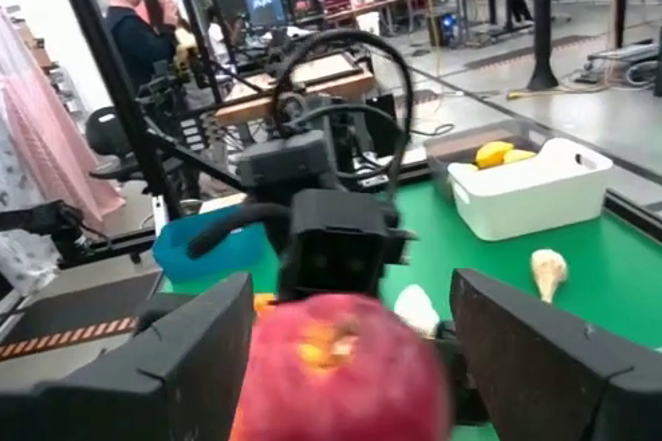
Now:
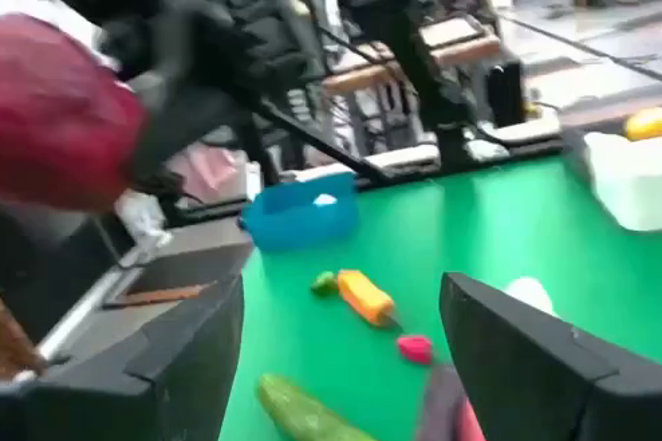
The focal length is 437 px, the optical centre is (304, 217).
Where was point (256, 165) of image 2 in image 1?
[160, 198]
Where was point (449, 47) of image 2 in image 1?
[331, 81]
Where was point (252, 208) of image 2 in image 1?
[160, 241]
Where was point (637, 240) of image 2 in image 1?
[488, 248]
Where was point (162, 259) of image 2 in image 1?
[43, 302]
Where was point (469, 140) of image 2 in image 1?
[357, 169]
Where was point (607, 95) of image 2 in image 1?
[460, 131]
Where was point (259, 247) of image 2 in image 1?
[169, 278]
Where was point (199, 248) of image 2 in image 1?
[87, 286]
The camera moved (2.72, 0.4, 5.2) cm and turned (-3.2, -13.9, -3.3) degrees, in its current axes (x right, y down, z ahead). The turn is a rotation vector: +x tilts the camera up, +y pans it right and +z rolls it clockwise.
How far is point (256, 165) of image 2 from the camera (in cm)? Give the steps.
In image 1: (160, 198)
Lens distortion: small
With the camera's turn undone = (160, 198) rotated by (3.2, 13.9, 3.3) degrees = (272, 170)
Shift in x = 272 - 256 = 16 px
Pixels from centre = 272 - 304 = -32 px
Depth = (focal length * move right - pixels from centre * move ahead) / shift = (437 * 2.72 - (-32) * 5.2) / 16 = (1188.64 - (-166.4)) / 16 = 1355.04 / 16 = 84.7 cm
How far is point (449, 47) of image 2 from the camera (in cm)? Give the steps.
In image 1: (331, 81)
Lens distortion: small
With the camera's turn undone = (331, 81) rotated by (3.2, 13.9, 3.3) degrees = (452, 51)
Shift in y = 51 - 47 = 4 px, too small to triangulate
Depth ~ 200.9 cm
